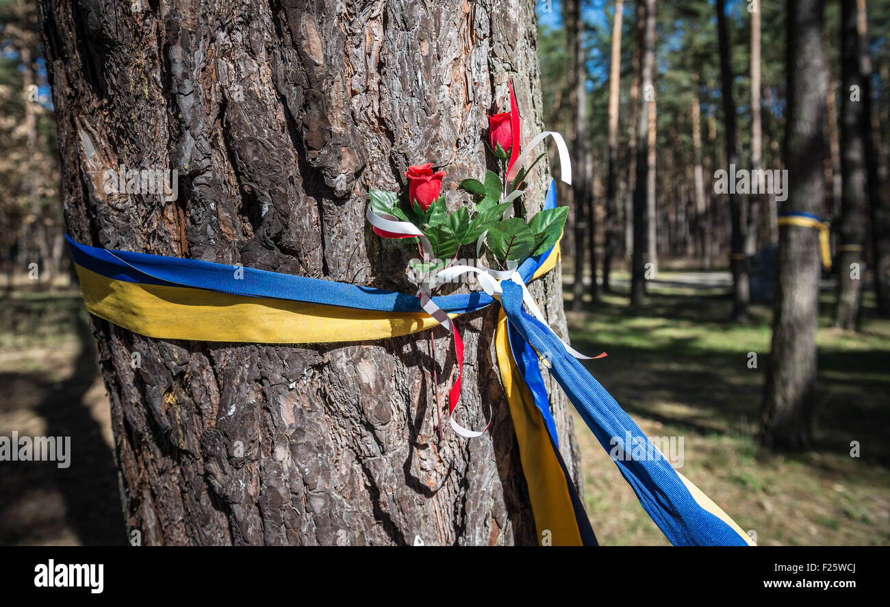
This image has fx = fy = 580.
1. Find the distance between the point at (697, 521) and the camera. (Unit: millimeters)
roughly 396 millimeters
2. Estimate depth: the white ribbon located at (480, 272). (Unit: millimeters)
roughly 395 millimeters
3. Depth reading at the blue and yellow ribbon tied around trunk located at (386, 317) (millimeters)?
roughly 393 millimeters
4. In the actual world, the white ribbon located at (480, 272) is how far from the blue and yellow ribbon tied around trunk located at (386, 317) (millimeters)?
roughly 70 millimeters
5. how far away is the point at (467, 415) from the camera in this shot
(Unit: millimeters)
roughly 421 millimeters
